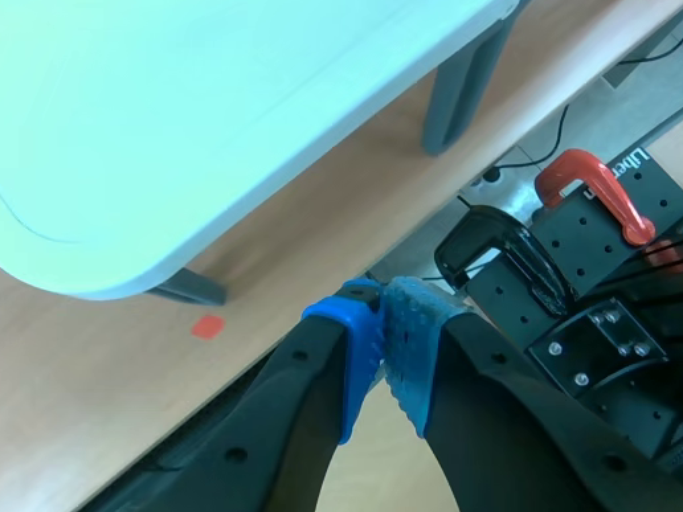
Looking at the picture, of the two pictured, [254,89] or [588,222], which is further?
[588,222]

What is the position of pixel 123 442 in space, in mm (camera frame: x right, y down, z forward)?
(-185, 159, 431)

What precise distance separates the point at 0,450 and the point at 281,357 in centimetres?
46.4

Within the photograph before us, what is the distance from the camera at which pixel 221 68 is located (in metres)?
0.239

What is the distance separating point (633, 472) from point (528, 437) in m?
0.014

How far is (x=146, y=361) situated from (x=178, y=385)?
0.114ft

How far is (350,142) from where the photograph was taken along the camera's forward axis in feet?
1.519

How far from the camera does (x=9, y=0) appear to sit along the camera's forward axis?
0.816ft

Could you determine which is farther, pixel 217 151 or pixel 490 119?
pixel 490 119

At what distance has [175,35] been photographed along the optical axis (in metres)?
0.242

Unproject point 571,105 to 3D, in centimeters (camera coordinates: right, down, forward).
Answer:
(48.6, -31.9, 111.9)

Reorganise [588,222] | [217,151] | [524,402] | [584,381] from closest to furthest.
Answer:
[524,402] < [217,151] < [584,381] < [588,222]

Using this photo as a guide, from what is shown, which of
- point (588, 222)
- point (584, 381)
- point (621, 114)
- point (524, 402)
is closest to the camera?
point (524, 402)

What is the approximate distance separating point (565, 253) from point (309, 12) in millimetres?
286

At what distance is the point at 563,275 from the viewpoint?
395mm

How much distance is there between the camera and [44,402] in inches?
17.21

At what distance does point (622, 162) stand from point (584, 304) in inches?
5.27

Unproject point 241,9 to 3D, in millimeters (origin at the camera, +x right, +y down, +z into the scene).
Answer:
(-46, -113, 243)

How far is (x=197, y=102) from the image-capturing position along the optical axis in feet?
0.775

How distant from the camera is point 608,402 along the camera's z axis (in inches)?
15.52

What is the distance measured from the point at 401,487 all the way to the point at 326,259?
0.640 feet

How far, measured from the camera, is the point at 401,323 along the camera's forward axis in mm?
121
